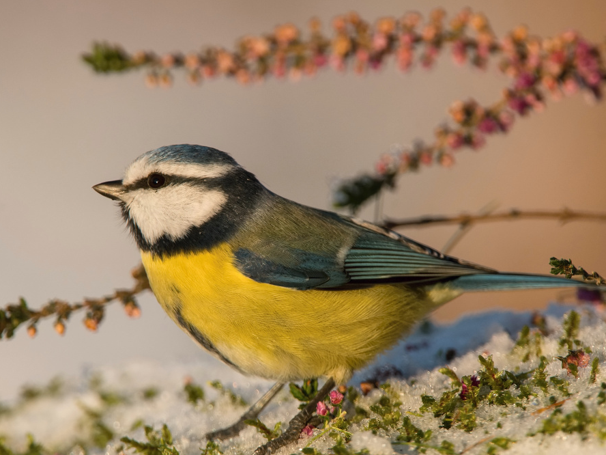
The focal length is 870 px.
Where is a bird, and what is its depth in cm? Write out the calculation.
Pixel: (281, 271)
Opposite edges: (97, 189), (559, 283)
Apparent span = √((559 − 97)² + (283 − 189)²) = 471 px
True span ≈ 12.5 cm
Distance = focal length × true span ÷ apparent span = 870 × 12.5 ÷ 471 = 23.1 cm
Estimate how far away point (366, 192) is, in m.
0.248
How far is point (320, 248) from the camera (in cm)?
23.5
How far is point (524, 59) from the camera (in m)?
0.196
